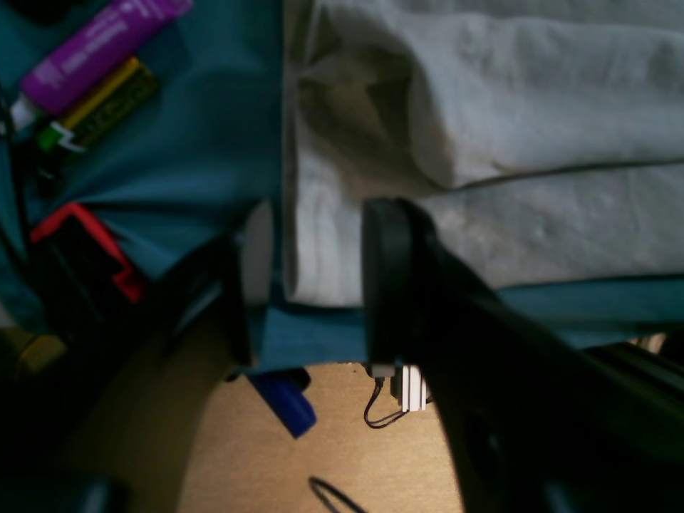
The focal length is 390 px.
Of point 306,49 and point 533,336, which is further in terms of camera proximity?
point 306,49

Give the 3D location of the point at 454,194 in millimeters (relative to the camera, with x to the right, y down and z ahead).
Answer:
(48, -26, 168)

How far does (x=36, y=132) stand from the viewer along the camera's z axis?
0.141 metres

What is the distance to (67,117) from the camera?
14.0 cm

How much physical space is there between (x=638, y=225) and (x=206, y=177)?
195mm

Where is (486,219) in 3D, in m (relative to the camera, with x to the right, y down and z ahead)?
(0.064, -0.016, 0.173)

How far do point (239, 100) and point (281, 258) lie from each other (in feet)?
0.219

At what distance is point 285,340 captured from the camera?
15.4 centimetres

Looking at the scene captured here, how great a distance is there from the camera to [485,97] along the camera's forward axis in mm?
152

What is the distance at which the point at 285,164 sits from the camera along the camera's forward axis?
6.37 inches

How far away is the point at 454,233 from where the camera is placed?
0.173 m

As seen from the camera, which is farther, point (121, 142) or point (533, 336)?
point (121, 142)

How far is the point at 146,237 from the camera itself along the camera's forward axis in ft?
0.519

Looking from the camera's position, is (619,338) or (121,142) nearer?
(121,142)

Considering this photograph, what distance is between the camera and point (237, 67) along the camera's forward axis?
0.506ft

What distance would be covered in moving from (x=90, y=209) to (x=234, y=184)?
0.194 ft

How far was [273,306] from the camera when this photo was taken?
0.549 feet

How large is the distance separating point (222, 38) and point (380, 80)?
0.065 metres

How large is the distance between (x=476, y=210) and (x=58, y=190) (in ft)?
0.567

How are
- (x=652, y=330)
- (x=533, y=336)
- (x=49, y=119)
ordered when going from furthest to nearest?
1. (x=652, y=330)
2. (x=49, y=119)
3. (x=533, y=336)

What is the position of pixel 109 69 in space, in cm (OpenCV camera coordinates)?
(-8.6, -6.9, 14.0)

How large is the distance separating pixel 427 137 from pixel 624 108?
0.308ft

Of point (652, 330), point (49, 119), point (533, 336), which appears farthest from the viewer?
point (652, 330)
